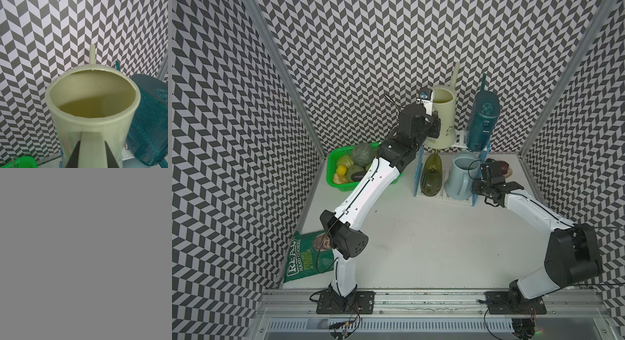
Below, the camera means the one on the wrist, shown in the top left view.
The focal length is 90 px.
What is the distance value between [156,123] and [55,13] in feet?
1.17

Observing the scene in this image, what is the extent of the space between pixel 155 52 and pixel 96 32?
34.2cm

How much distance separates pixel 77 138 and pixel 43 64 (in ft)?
0.92

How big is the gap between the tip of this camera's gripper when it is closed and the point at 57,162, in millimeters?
516

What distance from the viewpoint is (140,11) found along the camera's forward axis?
0.35 m

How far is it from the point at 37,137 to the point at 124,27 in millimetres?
559

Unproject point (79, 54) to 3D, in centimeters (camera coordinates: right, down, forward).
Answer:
(-1.7, -9.8, 33.3)

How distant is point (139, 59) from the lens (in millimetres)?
457

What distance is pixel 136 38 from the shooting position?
0.39m

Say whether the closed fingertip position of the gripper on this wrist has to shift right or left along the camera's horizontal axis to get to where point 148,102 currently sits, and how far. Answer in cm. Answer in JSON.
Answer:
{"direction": "right", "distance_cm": 14.7}

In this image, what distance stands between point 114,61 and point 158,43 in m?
0.25

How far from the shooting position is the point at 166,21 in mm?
408

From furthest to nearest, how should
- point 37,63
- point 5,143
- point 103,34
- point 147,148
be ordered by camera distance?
point 5,143 > point 103,34 > point 37,63 > point 147,148

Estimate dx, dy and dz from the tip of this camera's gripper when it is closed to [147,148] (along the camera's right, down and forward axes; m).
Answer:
(0.159, 0.099, 0.140)

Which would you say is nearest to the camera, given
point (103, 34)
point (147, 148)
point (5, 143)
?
point (147, 148)

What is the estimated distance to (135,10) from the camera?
337 millimetres

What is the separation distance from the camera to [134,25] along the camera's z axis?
1.188 feet

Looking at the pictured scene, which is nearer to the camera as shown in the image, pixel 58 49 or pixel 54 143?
pixel 58 49

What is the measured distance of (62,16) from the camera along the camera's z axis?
26.8 centimetres

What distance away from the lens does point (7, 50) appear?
25.5 cm

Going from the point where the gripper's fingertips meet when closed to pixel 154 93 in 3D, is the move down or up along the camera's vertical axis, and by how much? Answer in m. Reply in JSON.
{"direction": "up", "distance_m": 0.033}

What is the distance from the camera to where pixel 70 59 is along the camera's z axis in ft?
1.08

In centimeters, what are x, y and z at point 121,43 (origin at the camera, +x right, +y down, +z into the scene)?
(14.7, -14.9, 37.4)

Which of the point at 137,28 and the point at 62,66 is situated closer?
the point at 62,66

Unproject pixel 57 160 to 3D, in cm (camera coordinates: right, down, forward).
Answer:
(-14.0, 37.4, 47.7)

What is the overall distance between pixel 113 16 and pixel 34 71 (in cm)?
31.0

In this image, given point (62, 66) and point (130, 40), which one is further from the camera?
point (130, 40)
